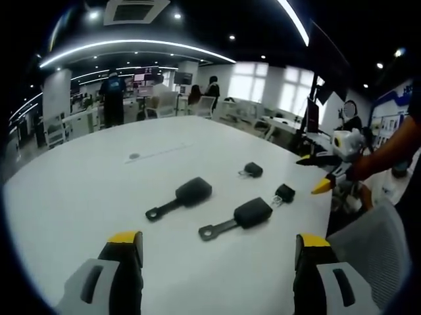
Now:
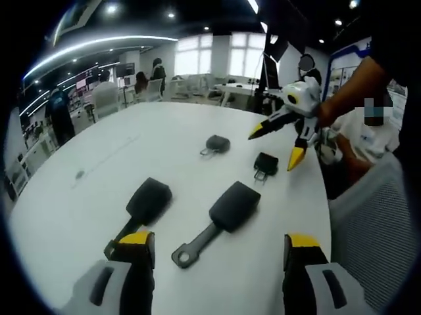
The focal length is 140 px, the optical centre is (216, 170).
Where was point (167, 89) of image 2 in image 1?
[218, 108]
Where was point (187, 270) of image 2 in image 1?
[207, 243]
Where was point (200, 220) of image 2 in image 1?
[226, 214]
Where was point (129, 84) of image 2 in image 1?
[183, 93]
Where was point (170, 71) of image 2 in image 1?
[224, 92]
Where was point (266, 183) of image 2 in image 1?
[281, 206]
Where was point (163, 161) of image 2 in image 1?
[209, 170]
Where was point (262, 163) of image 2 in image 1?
[282, 191]
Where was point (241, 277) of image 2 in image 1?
[242, 259]
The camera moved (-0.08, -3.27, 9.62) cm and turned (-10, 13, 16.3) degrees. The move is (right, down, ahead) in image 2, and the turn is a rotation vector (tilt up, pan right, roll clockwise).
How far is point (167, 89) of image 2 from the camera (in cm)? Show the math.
In image 1: (218, 108)
Lens distortion: too large to triangulate
Depth ≈ 345.9 cm
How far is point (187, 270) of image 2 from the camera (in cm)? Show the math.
In image 1: (207, 243)
Lens distortion: too large to triangulate
Depth ≈ 14.4 cm
